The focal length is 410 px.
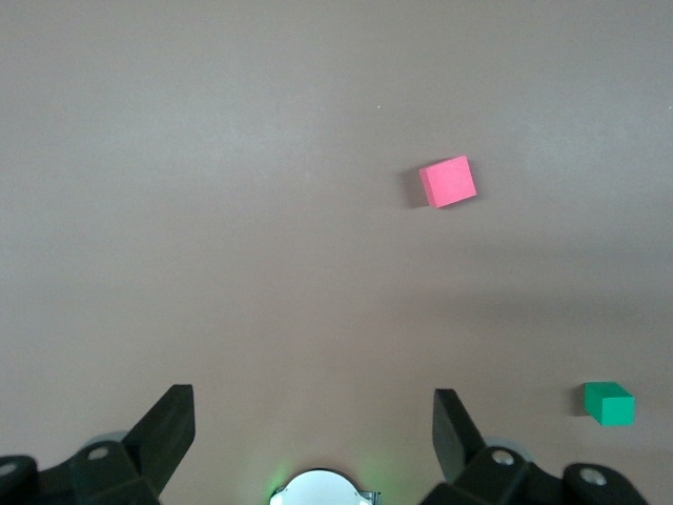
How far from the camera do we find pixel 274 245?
0.669 meters

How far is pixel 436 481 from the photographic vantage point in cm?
73.6

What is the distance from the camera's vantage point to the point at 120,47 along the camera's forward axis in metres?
0.623

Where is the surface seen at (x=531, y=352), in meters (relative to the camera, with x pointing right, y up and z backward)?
(0.323, -0.162, -0.684)

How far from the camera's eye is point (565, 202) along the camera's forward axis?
0.637 meters

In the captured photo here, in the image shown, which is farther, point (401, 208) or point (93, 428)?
point (93, 428)

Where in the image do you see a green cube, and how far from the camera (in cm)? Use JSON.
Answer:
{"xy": [609, 403], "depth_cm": 64.2}

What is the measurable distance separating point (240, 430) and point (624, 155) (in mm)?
784

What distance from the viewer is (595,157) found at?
622mm

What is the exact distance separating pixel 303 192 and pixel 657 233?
1.854 feet

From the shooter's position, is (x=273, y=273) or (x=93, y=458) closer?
(x=93, y=458)

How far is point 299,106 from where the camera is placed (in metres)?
0.627

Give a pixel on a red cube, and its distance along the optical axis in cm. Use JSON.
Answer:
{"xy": [448, 181], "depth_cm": 58.2}

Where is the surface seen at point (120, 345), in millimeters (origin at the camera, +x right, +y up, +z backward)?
(-387, -156, -714)

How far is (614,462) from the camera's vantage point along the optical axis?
28.09 inches

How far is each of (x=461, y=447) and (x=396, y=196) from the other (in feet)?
1.818

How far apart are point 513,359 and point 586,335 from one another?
125mm

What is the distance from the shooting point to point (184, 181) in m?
0.656

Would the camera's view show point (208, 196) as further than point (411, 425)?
No
